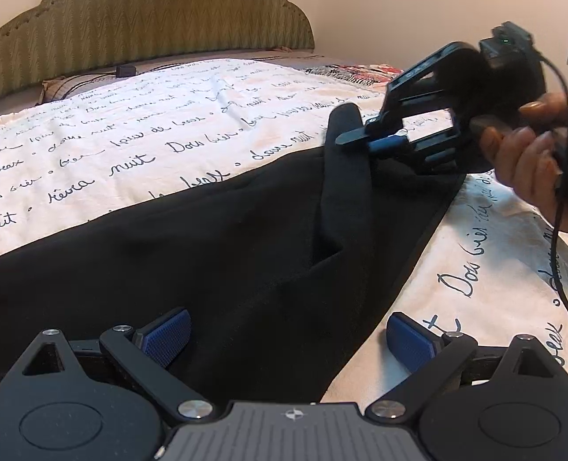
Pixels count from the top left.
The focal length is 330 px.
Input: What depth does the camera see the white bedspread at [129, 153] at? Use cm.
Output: 26.8 cm
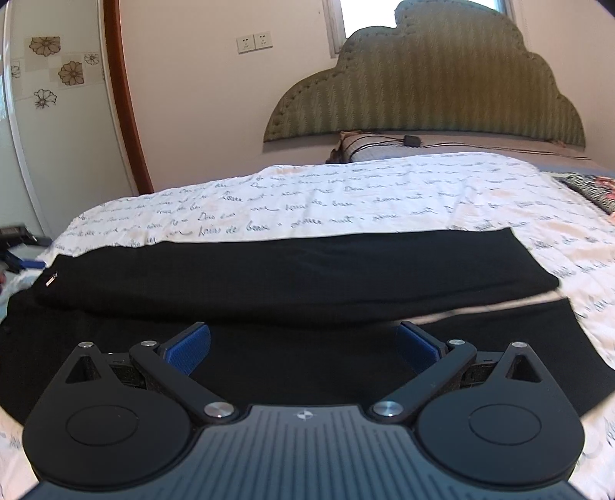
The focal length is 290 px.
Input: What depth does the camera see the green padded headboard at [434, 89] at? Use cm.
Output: 112.4 cm
